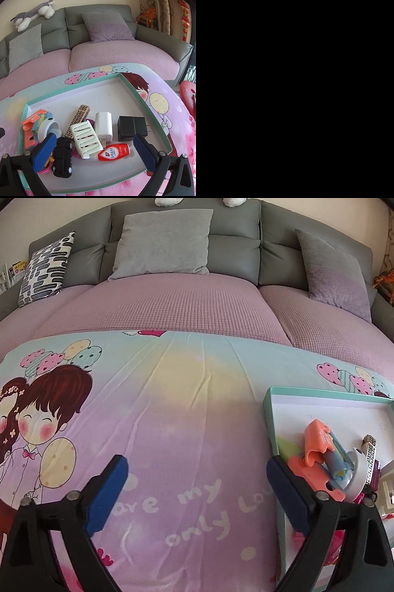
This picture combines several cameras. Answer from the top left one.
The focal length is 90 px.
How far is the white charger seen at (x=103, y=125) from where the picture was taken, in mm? Approx. 136 mm.
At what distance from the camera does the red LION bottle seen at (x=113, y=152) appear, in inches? Approx. 5.0 in.
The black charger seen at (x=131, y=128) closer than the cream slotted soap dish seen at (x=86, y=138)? No.
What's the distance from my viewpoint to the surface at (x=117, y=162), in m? Approx. 0.130 m.
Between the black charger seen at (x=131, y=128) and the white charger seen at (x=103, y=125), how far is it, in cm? Approx. 4.9 cm.
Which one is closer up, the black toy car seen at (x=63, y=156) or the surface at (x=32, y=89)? The black toy car seen at (x=63, y=156).
